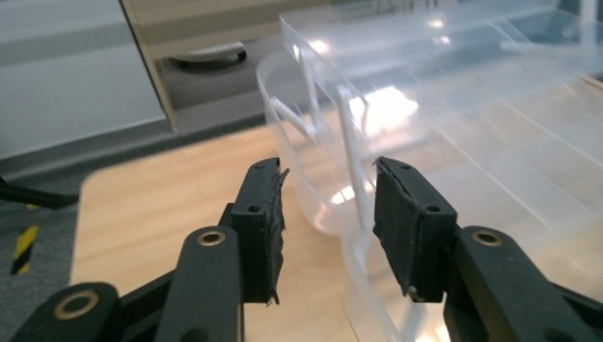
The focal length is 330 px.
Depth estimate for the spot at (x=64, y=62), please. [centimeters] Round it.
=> It's roughly 112 centimeters from the lens.
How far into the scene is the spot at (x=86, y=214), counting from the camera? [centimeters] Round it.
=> The camera is 38 centimeters from the spot at (x=86, y=214).
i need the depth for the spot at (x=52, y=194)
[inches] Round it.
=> It's 44 inches away.
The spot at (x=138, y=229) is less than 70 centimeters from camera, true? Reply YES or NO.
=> YES.
